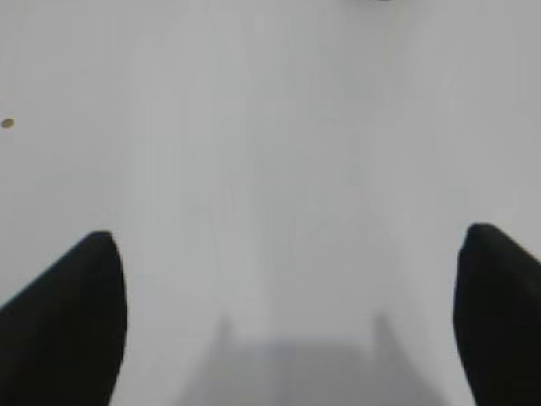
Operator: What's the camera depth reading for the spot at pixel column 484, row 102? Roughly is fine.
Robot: 32 centimetres
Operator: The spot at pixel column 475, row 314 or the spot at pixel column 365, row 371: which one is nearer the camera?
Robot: The spot at pixel column 475, row 314
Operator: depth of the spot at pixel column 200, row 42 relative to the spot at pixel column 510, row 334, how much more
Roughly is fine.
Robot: 27 centimetres
